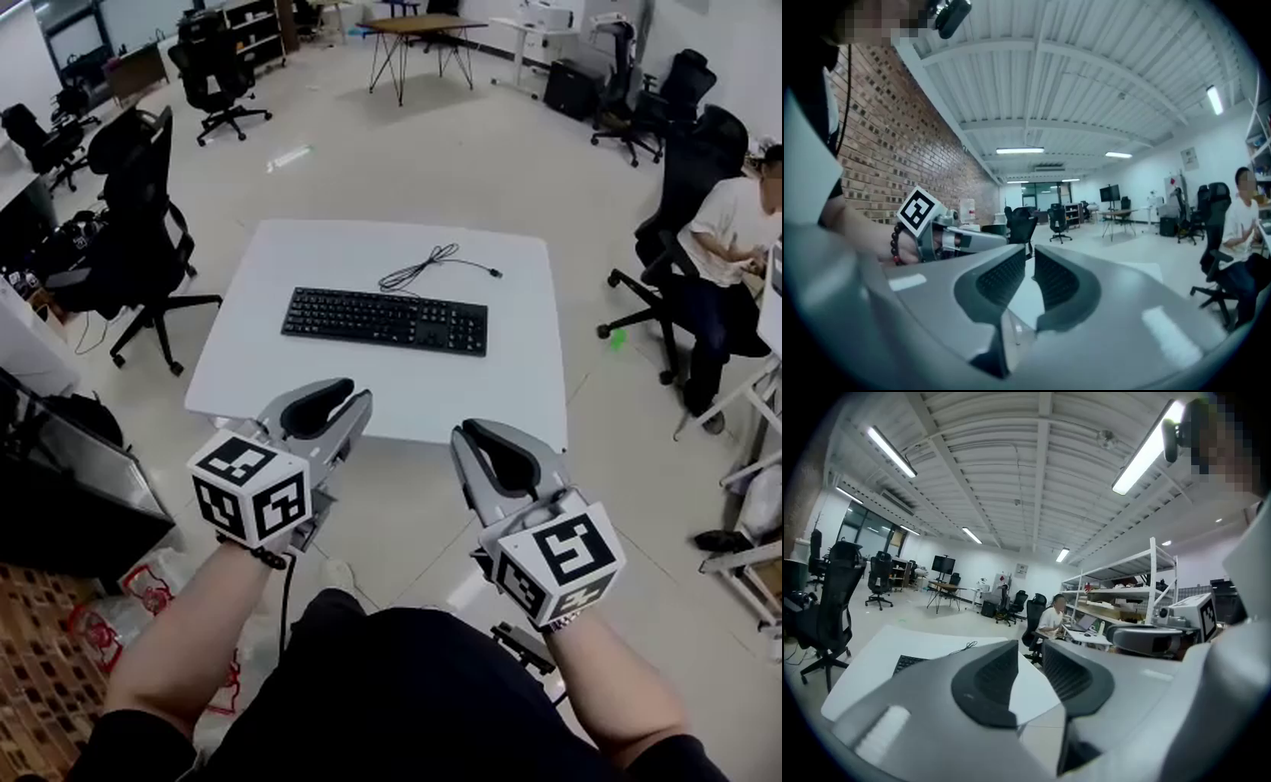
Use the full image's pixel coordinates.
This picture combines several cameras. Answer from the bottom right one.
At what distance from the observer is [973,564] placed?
4764mm

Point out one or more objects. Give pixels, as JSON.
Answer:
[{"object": "keyboard", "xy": [909, 662]}]

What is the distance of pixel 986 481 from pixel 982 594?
154.32 inches

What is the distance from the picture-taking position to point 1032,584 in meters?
4.630

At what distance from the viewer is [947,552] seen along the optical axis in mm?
4694

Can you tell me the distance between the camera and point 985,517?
299.7cm

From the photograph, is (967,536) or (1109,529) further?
(967,536)

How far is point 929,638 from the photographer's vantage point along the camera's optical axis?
488 mm

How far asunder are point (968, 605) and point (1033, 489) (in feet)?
14.506

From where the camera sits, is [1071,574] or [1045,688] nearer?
[1045,688]

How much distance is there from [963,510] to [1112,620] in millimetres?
4343

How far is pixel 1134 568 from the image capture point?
4.923 feet

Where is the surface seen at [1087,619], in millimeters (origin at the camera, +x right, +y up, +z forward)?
(904, -537, 1656)

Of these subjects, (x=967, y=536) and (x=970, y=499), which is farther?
(x=967, y=536)

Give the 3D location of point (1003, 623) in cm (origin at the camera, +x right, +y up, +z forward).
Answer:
(-83.6, -117.1, 338.9)

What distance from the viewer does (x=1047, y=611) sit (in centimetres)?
163.4

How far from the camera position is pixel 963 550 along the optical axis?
4.804 m

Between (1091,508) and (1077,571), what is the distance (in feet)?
10.599
